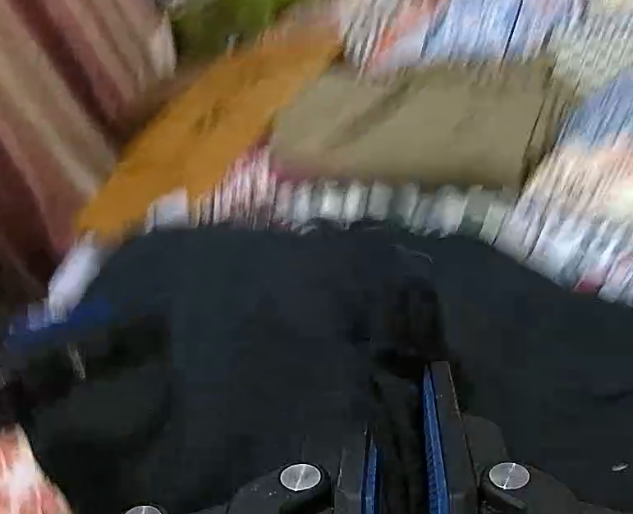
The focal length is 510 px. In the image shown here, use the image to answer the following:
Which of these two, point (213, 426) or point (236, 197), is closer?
point (213, 426)

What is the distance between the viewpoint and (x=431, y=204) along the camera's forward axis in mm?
347

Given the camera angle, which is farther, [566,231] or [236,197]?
[236,197]

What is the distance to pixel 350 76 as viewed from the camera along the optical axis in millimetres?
542

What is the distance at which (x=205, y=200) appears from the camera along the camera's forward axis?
0.53 meters

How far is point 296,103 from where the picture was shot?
0.56 meters

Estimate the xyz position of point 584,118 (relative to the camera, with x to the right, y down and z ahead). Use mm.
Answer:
(178, -95, 300)

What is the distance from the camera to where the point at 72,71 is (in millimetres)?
1469

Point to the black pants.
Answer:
(614, 369)

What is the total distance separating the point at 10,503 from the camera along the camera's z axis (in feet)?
0.92

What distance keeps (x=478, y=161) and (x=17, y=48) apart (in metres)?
1.58

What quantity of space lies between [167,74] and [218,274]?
123.8 cm

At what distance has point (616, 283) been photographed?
22.8 centimetres

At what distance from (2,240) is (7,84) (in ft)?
1.57

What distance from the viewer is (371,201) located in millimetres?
390

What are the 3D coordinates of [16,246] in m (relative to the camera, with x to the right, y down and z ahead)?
(-0.966, -0.032, 1.420)

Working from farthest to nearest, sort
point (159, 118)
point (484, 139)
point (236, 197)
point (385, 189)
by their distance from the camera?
point (159, 118) > point (236, 197) > point (385, 189) > point (484, 139)

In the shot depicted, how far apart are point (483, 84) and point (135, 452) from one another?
38.2 cm
